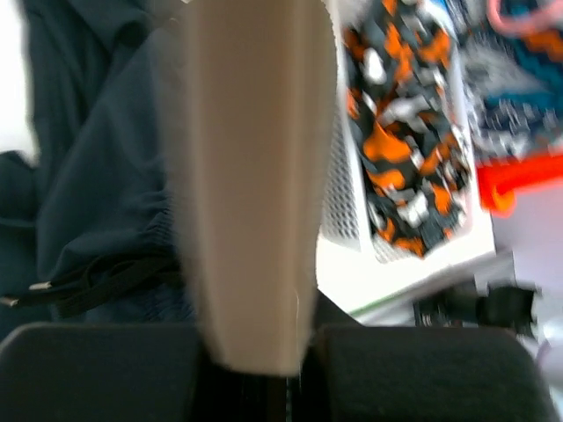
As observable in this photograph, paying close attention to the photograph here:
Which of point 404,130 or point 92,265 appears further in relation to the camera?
point 404,130

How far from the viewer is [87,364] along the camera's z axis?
3.1 cm

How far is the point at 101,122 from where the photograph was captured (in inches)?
11.63

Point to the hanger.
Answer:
[250, 176]

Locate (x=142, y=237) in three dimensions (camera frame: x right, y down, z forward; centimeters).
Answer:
(-11.9, 2.0, 28.9)

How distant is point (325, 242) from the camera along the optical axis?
18.33 inches

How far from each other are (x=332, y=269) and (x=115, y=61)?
34.8 centimetres

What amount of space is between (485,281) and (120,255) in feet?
2.376

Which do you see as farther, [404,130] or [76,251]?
[404,130]

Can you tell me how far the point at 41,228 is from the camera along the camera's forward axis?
0.886 ft

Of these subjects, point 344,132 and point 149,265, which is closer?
point 149,265

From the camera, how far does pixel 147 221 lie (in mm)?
293

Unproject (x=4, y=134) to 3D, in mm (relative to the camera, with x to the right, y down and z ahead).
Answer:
(-223, -63, 271)

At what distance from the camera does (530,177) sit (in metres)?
0.629

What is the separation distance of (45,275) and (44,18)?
0.686 ft

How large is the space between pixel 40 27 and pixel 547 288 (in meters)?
0.987

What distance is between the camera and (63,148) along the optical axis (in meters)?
0.284

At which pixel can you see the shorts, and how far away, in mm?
(97, 158), 294 mm

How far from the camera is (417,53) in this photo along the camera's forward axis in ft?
1.266
